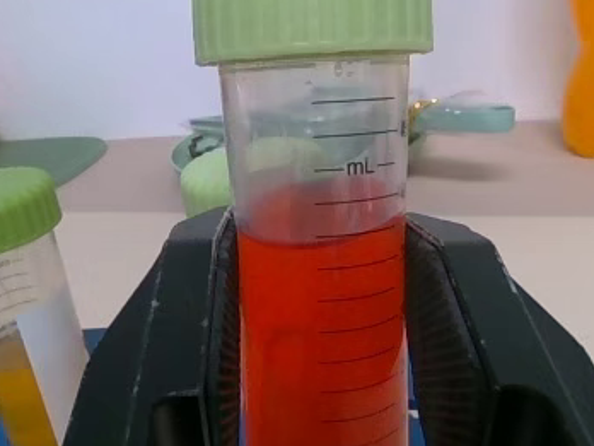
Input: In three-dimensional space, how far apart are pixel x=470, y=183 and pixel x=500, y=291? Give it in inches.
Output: 15.2 inches.
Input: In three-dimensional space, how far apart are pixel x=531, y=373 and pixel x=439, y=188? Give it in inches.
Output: 15.5 inches.
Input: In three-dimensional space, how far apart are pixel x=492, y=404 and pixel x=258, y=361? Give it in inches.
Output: 1.6 inches.
